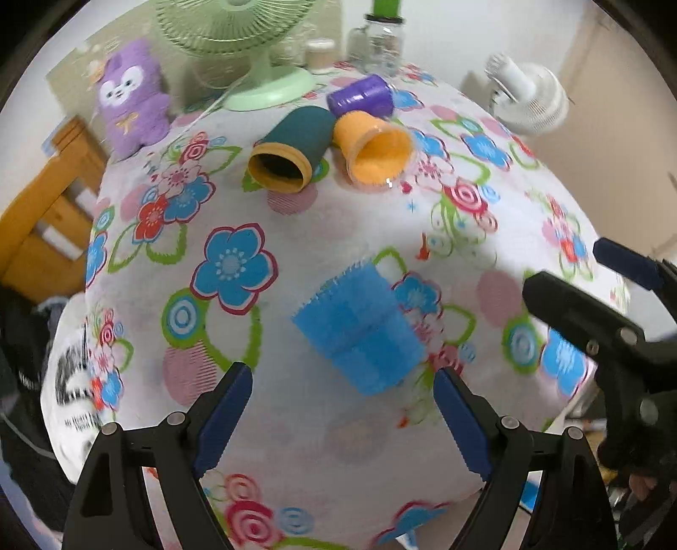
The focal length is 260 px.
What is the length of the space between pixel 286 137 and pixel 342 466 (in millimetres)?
288

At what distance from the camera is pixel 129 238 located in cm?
24.0

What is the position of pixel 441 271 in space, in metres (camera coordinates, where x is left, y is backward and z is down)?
(-0.091, -0.222, -0.021)

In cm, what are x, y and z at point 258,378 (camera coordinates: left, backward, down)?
(6.5, -19.0, 6.6)

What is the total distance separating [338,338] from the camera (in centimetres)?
15.2

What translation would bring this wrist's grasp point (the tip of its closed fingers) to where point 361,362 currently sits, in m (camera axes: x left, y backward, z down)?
(-0.013, -0.024, 0.007)

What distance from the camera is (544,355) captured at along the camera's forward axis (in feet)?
0.63

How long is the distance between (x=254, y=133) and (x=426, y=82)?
367 mm

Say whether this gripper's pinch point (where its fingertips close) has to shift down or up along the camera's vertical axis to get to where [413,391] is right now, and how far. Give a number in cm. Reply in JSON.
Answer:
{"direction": "down", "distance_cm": 4.0}

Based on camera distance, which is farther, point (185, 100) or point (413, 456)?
point (185, 100)

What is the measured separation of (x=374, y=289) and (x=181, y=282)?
18.7 centimetres

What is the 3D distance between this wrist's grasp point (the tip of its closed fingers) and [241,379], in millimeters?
51

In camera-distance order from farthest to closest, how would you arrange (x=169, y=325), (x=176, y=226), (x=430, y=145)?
(x=430, y=145)
(x=176, y=226)
(x=169, y=325)

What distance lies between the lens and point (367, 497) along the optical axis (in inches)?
6.12

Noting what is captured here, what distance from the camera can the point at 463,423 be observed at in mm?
80

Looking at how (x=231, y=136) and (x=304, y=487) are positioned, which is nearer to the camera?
(x=304, y=487)

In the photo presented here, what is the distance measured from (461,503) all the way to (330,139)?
380 mm

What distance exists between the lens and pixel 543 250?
23.4 cm

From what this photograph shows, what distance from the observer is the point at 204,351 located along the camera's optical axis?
19.6 cm

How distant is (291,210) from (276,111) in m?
0.22

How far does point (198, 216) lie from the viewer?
0.809 feet

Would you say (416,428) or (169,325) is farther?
(169,325)

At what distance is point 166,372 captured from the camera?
188 millimetres

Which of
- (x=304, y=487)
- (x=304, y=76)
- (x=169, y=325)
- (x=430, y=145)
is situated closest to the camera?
(x=304, y=487)

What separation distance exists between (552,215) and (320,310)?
1.108 feet

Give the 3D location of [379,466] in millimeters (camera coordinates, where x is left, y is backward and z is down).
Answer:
(-29, -165, 131)

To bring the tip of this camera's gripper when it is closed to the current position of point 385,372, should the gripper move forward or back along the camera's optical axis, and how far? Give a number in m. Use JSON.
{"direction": "forward", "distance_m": 0.025}
